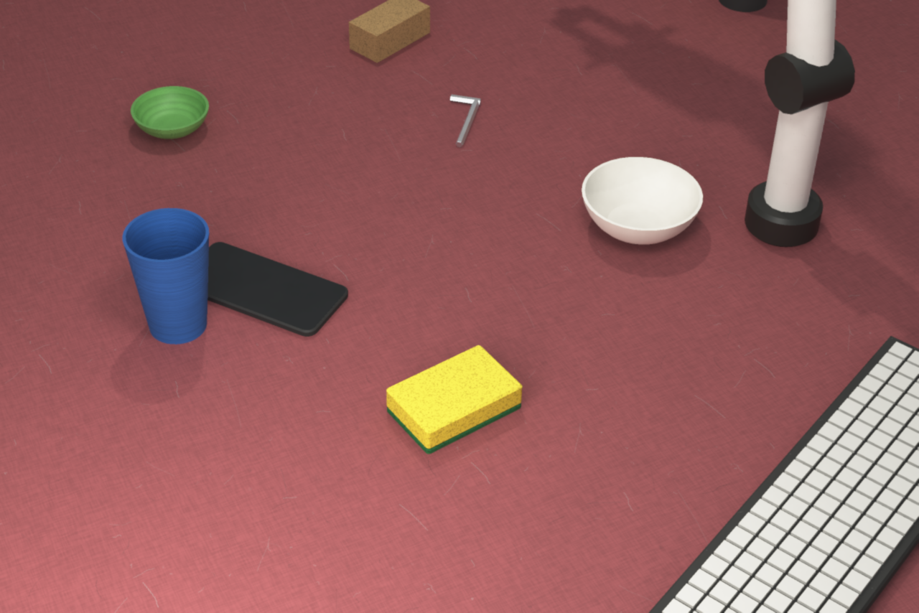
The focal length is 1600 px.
Is the cup at (174, 279) small enough across to fit a 0.033 m opening? (yes/no)
Answer: No.
Which is nearer to us in this shot, the bowl at (170, 111) or the cup at (174, 279)?
Answer: cup
